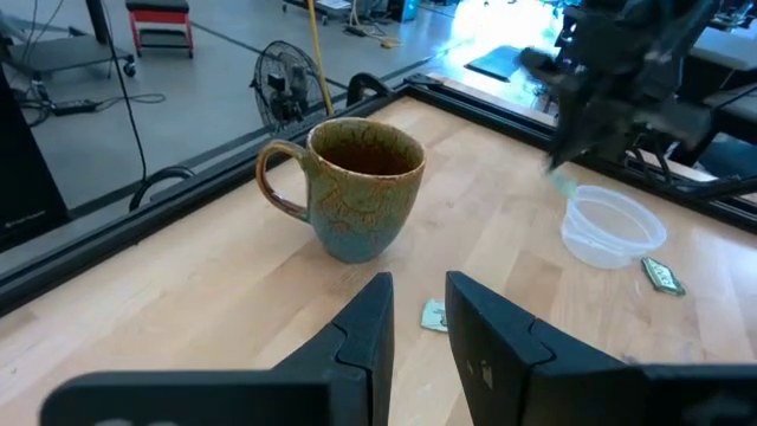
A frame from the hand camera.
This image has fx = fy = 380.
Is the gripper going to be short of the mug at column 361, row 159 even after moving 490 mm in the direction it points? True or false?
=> false
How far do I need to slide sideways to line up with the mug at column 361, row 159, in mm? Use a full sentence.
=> Lining my fingers up with the mug at column 361, row 159 takes a sideways move of 31 mm left.
